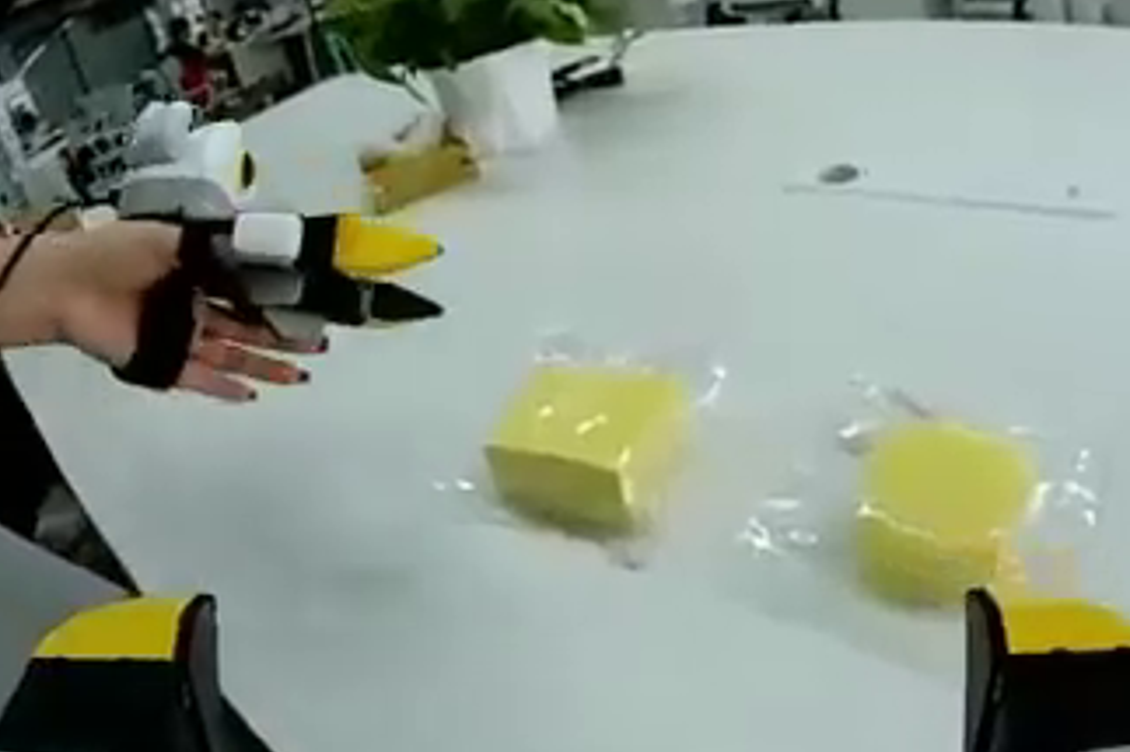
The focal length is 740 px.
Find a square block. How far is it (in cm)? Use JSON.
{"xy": [589, 445], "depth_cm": 35.4}
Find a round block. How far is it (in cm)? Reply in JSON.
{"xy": [946, 505], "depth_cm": 26.5}
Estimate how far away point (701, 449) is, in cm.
39.0
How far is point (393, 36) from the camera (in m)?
0.858
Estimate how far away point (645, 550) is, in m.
0.339
